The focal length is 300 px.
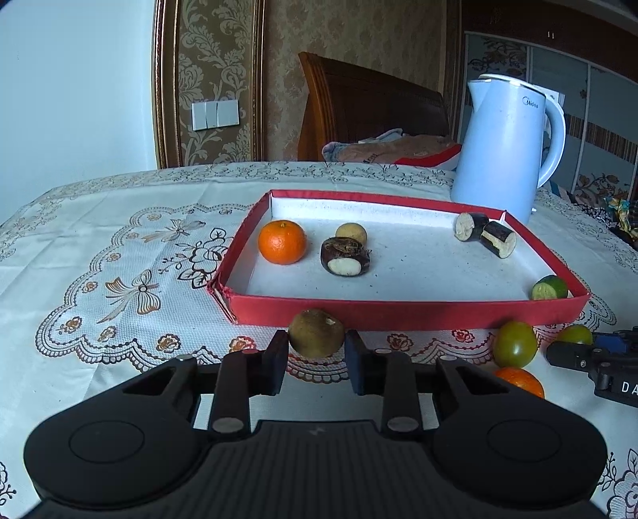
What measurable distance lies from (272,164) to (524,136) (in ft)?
1.539

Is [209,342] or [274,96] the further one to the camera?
[274,96]

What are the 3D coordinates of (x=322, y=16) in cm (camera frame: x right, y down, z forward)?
(3.0, -113.5, 101.6)

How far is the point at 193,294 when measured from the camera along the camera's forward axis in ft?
0.749

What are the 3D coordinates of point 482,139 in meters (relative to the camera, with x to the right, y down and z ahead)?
(0.254, -0.192, 0.376)

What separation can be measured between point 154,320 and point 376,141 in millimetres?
1383

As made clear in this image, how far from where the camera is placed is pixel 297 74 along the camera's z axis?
1.073 m

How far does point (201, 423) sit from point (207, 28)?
1.020 m

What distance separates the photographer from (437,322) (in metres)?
0.195

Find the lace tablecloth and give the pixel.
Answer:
(100, 279)

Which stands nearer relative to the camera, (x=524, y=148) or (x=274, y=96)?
(x=524, y=148)

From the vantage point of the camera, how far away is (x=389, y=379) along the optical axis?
3.26 inches

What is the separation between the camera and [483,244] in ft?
1.034

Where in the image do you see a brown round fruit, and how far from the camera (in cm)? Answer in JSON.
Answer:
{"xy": [316, 333], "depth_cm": 14.7}

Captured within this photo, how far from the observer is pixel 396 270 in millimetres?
270

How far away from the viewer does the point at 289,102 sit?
1.112 meters

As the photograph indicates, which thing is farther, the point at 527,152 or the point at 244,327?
the point at 527,152

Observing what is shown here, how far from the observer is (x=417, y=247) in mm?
307

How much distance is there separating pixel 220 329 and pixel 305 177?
1.214 feet

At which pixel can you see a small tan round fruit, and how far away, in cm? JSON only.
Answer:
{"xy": [351, 232], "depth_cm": 28.2}

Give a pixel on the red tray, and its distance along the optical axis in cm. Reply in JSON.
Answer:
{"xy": [403, 312], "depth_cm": 18.8}
